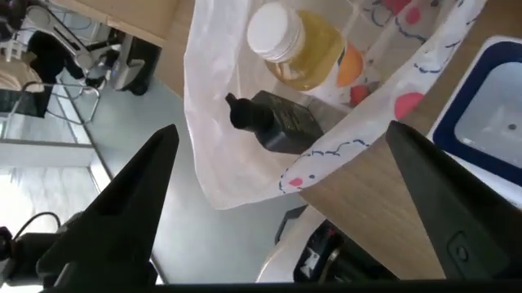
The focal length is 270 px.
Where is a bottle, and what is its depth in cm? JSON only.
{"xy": [314, 61], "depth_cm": 21.5}
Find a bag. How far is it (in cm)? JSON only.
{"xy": [409, 32], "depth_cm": 27.4}
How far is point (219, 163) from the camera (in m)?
0.309
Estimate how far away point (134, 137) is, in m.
2.232
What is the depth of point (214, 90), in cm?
26.3
